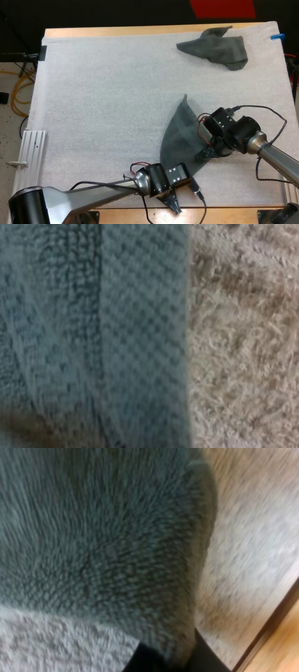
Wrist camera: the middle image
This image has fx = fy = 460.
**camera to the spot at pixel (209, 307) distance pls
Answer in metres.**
0.176 m.

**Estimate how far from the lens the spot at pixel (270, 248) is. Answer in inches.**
Somewhere near 6.7 in.

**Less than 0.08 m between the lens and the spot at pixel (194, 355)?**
no

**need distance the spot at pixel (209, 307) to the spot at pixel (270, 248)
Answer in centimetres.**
It comes to 3.0 cm.

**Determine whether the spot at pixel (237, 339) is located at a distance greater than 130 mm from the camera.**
yes

